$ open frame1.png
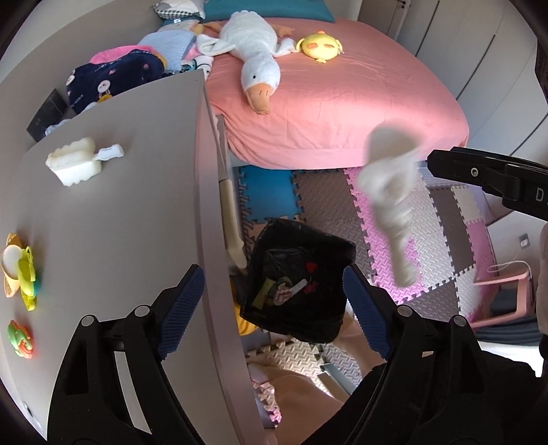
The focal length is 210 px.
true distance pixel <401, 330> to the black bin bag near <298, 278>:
0.81 m.
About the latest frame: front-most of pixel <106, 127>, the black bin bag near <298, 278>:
Pixel <106, 127>.
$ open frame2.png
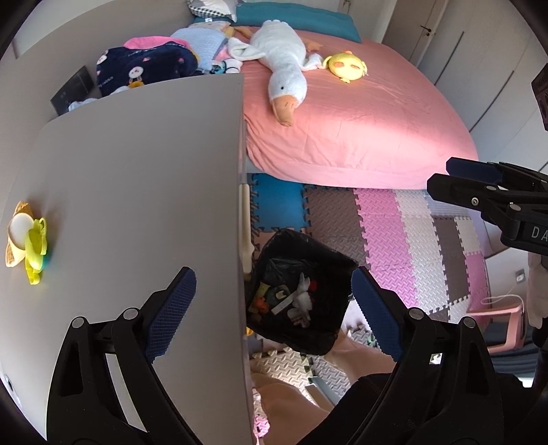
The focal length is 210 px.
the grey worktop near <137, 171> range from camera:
0.19 m.
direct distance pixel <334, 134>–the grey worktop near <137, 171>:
0.74 m.
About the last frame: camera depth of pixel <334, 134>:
0.76 m.
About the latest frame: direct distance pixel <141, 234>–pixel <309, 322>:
0.76 m.
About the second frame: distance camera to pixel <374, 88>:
0.85 m.
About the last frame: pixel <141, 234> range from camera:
0.16 m.
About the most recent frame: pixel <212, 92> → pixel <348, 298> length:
0.69 m.
